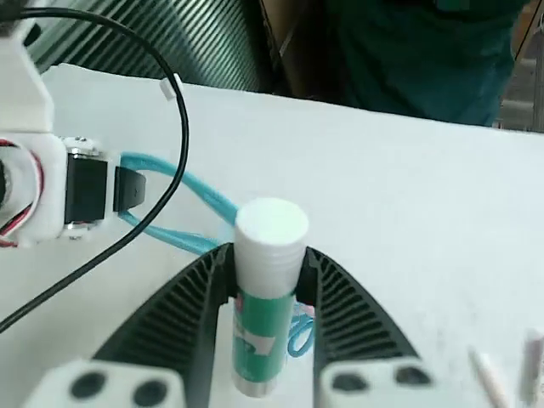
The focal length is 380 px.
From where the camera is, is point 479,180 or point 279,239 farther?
point 479,180

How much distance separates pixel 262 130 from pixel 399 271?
0.248 m

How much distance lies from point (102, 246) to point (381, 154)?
0.351 meters

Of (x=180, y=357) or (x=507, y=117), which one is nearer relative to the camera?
(x=180, y=357)

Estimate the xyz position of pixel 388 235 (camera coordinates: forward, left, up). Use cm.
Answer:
(40.5, -12.7, -4.0)

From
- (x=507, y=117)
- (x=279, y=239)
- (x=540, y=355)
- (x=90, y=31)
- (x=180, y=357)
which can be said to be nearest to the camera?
(x=180, y=357)

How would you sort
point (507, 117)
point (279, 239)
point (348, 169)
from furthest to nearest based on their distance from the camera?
point (507, 117) → point (348, 169) → point (279, 239)

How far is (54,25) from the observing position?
668 millimetres

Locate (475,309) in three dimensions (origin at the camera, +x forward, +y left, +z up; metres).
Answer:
(0.355, -0.191, -0.102)

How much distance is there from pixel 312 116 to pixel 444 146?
16.4 cm

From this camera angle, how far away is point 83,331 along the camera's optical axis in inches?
16.39

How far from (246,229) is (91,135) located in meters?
0.522

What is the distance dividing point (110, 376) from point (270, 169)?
16.12 inches

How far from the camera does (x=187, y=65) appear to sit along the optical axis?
96.8 cm

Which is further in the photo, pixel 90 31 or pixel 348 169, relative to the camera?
pixel 90 31

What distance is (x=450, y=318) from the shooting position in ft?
1.165

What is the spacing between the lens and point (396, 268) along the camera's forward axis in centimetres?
38.6

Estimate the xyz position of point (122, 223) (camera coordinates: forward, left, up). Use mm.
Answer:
(477, 178, -32)

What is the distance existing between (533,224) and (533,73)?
1320 mm

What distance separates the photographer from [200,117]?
544mm

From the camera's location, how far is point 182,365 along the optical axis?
0.274 feet

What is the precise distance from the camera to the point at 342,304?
103mm

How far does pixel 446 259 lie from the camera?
1.253 feet
